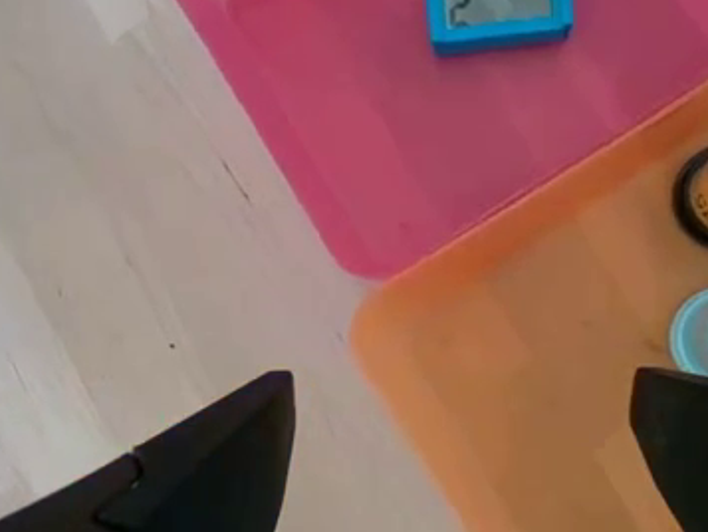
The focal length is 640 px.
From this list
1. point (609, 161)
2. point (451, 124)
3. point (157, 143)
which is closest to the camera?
point (609, 161)

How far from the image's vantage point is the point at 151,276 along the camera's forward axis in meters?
0.318

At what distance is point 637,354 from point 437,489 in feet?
0.349

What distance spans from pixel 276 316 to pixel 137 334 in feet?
0.225

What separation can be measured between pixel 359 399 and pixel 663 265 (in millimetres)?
147

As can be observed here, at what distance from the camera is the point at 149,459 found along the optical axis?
0.245ft

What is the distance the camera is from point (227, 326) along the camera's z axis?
12.12 inches

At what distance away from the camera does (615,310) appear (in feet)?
0.895

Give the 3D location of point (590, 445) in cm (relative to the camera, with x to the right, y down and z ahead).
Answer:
(10.3, 7.8, 27.0)

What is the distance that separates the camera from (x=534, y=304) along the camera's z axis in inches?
11.02

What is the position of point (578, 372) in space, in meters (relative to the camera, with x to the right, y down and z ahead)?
(0.098, 0.047, 0.274)

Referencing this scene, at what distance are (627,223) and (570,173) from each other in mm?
74

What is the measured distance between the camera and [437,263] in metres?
0.228

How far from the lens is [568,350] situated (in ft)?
0.903

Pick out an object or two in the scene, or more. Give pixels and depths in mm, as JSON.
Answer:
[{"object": "red tray", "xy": [316, 54], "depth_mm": 313}, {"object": "orange tray", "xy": [576, 429], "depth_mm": 271}]

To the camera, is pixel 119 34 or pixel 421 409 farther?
pixel 119 34

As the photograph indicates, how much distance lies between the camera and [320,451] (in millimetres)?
293

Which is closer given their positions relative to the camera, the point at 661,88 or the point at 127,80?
the point at 661,88
